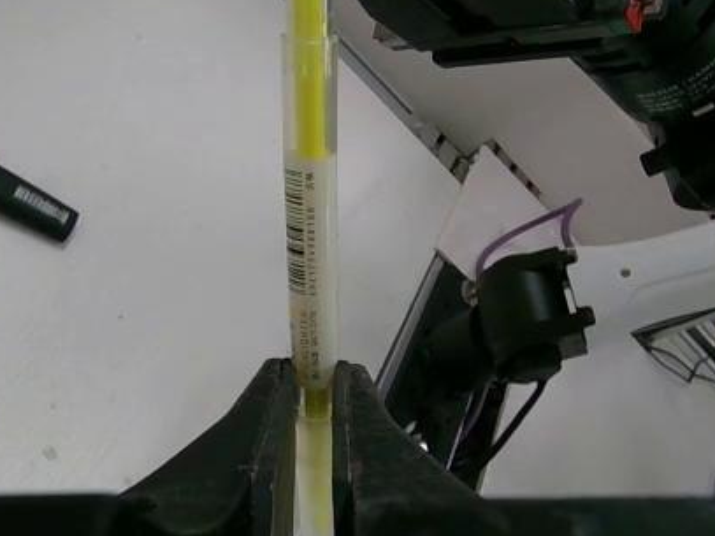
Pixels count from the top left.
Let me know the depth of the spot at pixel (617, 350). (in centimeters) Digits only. 79
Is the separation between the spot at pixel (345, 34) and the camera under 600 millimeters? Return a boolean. false
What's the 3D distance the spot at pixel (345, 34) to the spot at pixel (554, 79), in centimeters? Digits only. 23
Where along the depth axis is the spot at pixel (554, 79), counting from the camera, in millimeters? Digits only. 723
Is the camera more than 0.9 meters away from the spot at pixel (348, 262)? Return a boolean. false
